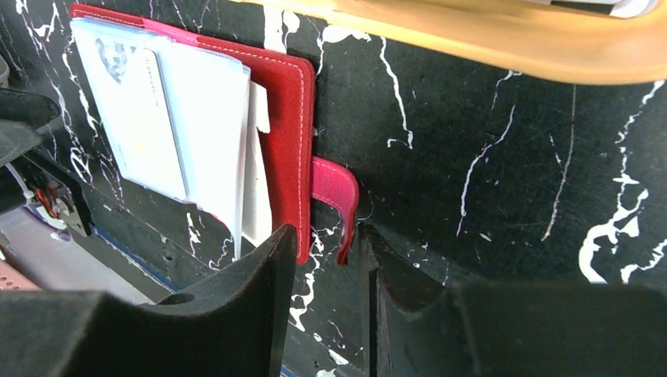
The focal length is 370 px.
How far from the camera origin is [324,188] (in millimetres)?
165

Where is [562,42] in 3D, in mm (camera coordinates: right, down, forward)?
(46, -29, 72)

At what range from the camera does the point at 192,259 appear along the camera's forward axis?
11.07 inches

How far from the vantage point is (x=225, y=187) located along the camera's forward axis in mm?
182

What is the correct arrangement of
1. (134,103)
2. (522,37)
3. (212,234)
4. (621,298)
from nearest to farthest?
1. (621,298)
2. (522,37)
3. (134,103)
4. (212,234)

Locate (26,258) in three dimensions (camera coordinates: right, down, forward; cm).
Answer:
(-52.1, 11.9, 63.4)

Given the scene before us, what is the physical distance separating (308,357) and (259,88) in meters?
0.20

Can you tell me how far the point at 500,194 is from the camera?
0.12 metres

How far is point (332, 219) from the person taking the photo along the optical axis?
17.5 cm

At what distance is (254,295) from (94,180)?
290 mm

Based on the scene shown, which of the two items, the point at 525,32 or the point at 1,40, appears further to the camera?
the point at 1,40

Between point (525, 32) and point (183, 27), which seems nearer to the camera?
point (525, 32)

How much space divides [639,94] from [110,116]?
0.24m

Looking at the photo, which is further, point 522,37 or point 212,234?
point 212,234

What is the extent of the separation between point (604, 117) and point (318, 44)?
94 millimetres

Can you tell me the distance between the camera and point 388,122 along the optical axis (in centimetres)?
13.4

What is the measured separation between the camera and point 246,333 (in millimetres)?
79

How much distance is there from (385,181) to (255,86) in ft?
0.20

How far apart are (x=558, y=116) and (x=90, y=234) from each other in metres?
0.42

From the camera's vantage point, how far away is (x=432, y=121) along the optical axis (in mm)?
124

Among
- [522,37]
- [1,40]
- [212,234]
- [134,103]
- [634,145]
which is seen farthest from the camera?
[1,40]

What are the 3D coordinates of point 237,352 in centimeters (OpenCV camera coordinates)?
(-1.9, 3.2, 7.2)

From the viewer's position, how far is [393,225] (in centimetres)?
15.6
